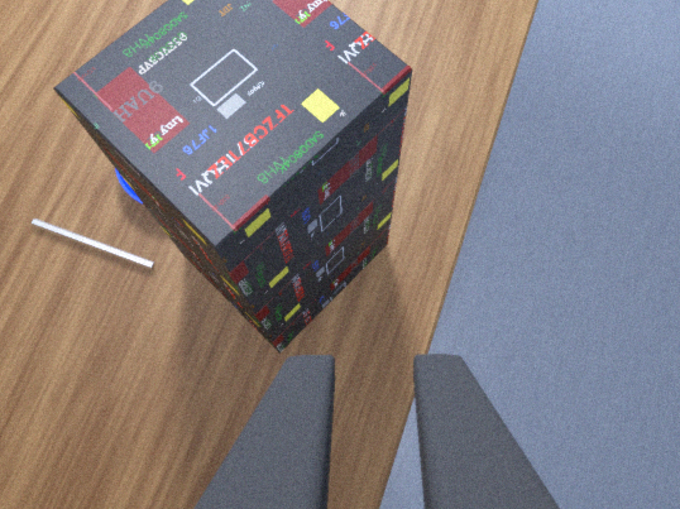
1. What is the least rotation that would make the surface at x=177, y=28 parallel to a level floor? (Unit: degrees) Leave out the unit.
0
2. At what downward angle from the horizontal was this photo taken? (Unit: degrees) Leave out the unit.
73
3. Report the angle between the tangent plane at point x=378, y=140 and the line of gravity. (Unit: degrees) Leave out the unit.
0
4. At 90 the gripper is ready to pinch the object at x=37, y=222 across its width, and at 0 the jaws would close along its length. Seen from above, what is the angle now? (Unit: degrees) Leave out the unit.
20
